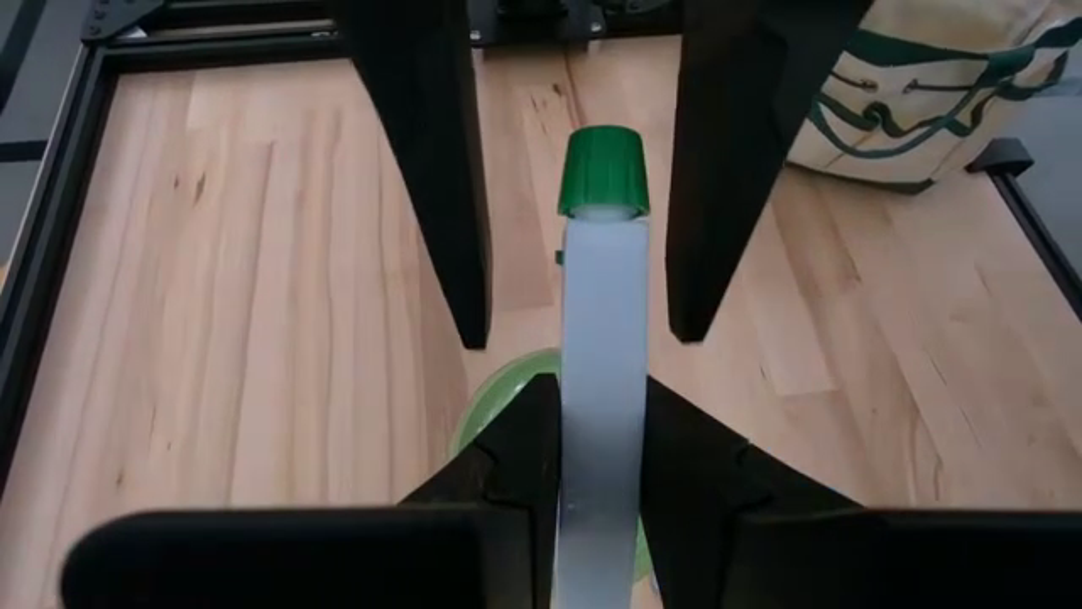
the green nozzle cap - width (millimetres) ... 13
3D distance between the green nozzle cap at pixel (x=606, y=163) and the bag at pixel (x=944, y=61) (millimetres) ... 350
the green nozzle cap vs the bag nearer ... green nozzle cap
